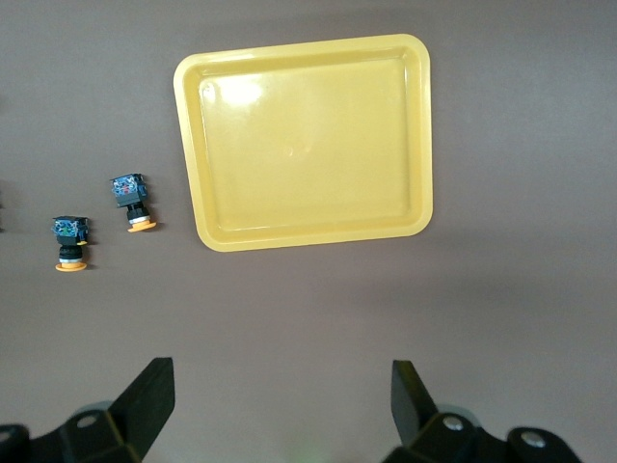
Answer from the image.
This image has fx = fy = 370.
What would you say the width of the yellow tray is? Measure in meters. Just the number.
0.331

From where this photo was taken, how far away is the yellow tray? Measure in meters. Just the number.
0.523

